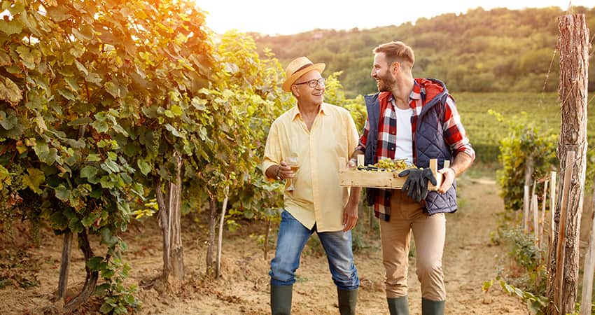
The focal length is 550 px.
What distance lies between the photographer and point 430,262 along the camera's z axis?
3064mm

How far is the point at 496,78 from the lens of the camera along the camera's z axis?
36.5 metres

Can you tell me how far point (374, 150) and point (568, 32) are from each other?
4.74 ft

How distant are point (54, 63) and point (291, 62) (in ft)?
4.67

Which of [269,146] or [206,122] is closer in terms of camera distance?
[269,146]

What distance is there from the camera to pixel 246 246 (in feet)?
23.6

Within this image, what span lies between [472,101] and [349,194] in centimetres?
3343

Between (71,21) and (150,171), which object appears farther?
(150,171)

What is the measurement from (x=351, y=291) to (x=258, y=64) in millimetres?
3222

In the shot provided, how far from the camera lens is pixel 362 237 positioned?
8414 mm

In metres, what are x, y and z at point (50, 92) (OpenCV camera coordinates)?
(-1.36, -0.36, 3.00)

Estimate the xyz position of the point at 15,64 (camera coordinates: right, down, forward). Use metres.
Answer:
(-1.46, -0.48, 2.84)

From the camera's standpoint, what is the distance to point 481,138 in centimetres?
2973

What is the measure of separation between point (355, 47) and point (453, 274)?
89.1ft

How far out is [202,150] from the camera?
14.1 feet

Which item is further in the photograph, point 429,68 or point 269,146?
point 429,68

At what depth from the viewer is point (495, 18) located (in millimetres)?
40750

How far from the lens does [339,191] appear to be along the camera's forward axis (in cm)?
346

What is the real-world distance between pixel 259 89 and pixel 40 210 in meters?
3.26

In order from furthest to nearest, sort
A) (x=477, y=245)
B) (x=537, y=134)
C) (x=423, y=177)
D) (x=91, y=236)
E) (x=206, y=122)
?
(x=537, y=134) → (x=477, y=245) → (x=91, y=236) → (x=206, y=122) → (x=423, y=177)

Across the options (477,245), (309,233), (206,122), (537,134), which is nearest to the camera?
(309,233)

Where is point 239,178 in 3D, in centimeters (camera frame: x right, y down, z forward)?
(-49, 18, 468)

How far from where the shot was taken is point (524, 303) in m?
4.83
